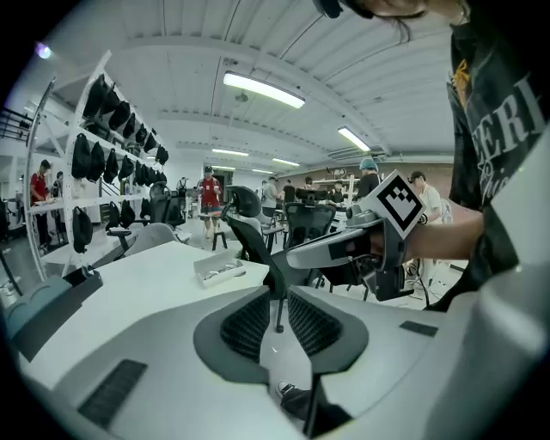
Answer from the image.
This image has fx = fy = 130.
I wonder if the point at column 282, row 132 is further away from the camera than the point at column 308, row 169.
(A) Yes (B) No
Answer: B
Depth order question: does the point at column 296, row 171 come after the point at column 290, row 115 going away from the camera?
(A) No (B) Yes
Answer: B
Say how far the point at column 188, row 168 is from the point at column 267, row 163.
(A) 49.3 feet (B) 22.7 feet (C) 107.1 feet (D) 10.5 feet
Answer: D
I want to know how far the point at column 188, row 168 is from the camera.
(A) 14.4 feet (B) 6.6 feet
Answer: A
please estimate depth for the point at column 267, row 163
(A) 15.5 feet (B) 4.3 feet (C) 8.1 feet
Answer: A
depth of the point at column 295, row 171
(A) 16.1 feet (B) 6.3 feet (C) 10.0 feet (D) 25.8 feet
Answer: A
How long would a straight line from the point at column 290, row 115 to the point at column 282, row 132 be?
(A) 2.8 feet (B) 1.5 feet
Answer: A
